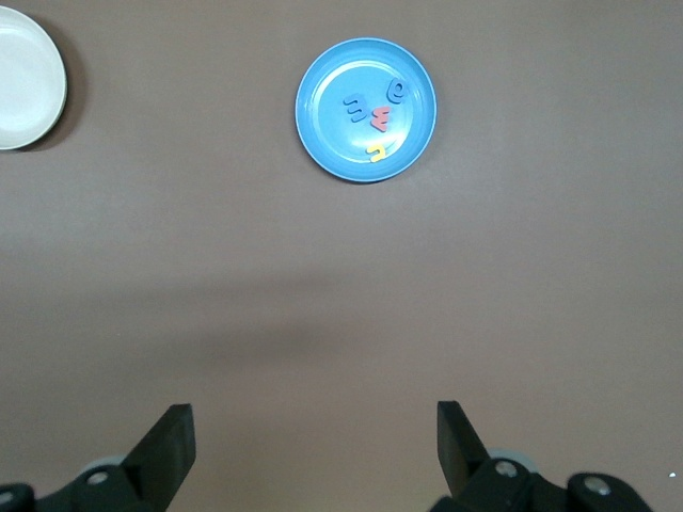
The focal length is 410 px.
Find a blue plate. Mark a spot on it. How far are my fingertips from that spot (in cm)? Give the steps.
Where the fingertips would meet: pixel (316, 407), depth ≈ 16.4 cm
Blue plate: pixel (366, 98), depth ≈ 59.4 cm
Forward = object depth - fingertip depth = 59.4 - 16.4 = 43.0 cm
Right of the fingertips ≈ 4.4 cm
Down from the fingertips ≈ -28.9 cm
Straight-line distance = √(forward² + right² + down²) = √(43.0² + 4.4² + (-28.9)²) = 52.0 cm
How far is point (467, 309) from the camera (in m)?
0.624
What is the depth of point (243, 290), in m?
0.631
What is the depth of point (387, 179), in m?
0.608
